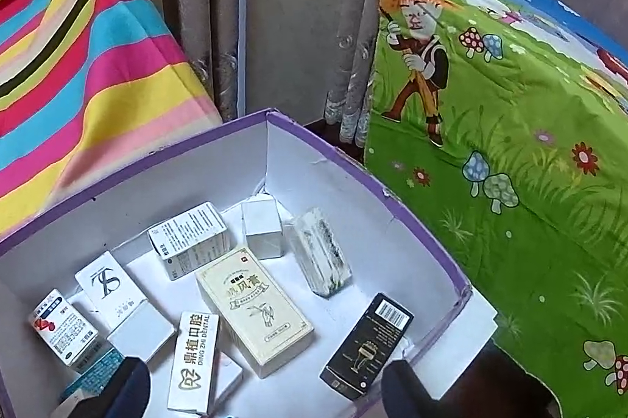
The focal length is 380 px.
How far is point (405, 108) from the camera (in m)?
0.50
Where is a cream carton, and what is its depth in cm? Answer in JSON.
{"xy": [254, 310], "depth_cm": 28.3}
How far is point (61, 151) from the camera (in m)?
0.29
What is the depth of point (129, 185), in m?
0.29
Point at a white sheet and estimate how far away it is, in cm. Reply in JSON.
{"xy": [474, 321], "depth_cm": 33.9}
